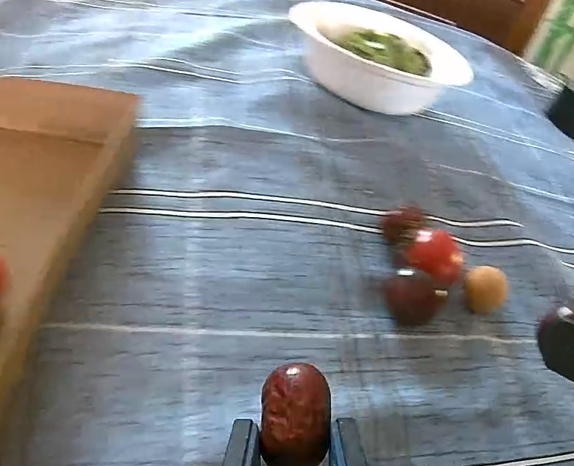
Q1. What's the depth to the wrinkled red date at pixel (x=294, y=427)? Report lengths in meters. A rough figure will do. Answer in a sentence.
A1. From the lens, the wrinkled red date at pixel (x=294, y=427) is about 0.11 m away.

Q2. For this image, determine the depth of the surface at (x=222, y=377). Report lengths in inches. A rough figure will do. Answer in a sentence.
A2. In this image, the depth of the surface at (x=222, y=377) is roughly 7 in.

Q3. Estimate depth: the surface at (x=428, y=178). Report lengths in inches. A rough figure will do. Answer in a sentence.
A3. The distance from the camera to the surface at (x=428, y=178) is 12 in.

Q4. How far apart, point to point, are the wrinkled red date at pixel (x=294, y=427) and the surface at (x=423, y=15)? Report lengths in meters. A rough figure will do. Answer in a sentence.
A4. As the crow flies, the wrinkled red date at pixel (x=294, y=427) to the surface at (x=423, y=15) is 0.83 m.

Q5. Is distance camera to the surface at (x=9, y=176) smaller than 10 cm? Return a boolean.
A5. False

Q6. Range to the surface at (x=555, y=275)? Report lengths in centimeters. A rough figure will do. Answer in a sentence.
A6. The surface at (x=555, y=275) sits 27 cm from the camera.

